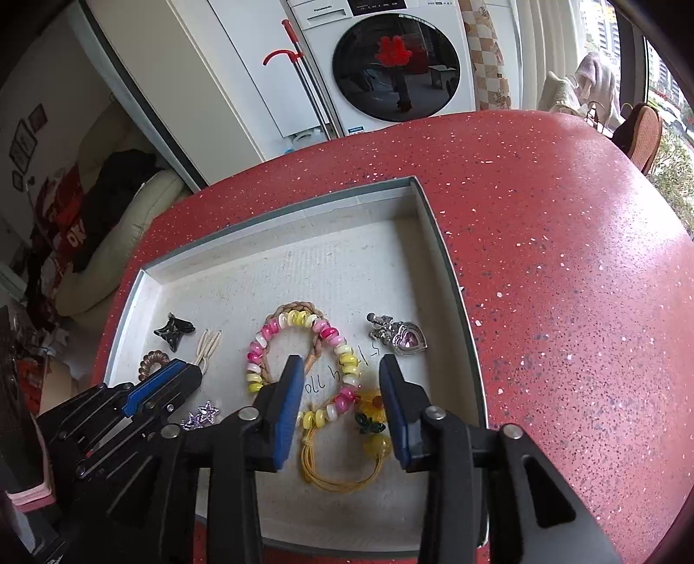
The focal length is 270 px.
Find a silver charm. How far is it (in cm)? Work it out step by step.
Position in the image: (403, 337)
Edges: (372, 329), (426, 342)
Span in pixels = √((426 - 372)² + (342 - 329)²) = 56 px
Real span ≈ 3.1 cm
Distance from the camera = focal length × real span / span in pixels = 270 × 3.1 / 56 = 14.9 cm
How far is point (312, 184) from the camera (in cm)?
26.1
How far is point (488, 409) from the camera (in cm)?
11.3
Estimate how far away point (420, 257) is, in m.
0.169
